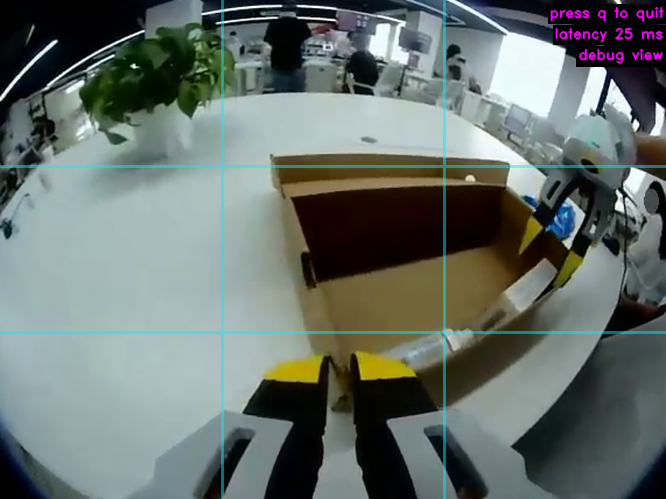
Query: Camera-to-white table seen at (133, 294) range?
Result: around 20.7 cm
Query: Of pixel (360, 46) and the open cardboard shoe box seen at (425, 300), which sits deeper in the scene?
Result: pixel (360, 46)
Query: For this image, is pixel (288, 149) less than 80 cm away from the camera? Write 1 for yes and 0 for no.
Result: 1
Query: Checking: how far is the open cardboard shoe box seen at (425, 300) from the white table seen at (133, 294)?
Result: around 32.1 cm
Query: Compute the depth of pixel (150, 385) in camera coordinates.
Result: around 14.8 cm
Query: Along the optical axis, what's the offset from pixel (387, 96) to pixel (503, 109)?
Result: around 70.5 cm
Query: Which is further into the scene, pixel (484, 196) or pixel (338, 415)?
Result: pixel (484, 196)
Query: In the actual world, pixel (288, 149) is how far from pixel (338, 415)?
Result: around 45.4 cm
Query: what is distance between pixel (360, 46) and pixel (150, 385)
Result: around 369.8 cm
